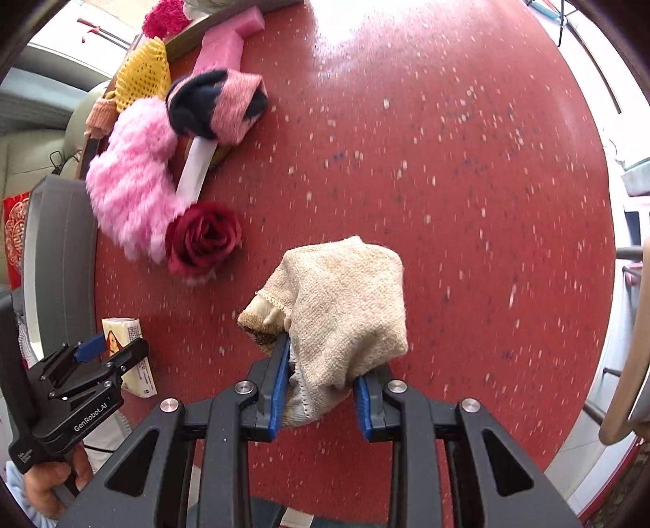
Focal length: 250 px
measured depth of the spot at (x=329, y=314) ... 87 millimetres
depth of the spot at (x=400, y=160) ... 136 millimetres
proximity winner the spot at (x=222, y=196) vs the spot at (x=259, y=423) ... the spot at (x=259, y=423)
estimated depth of the spot at (x=252, y=76) ... 136 millimetres
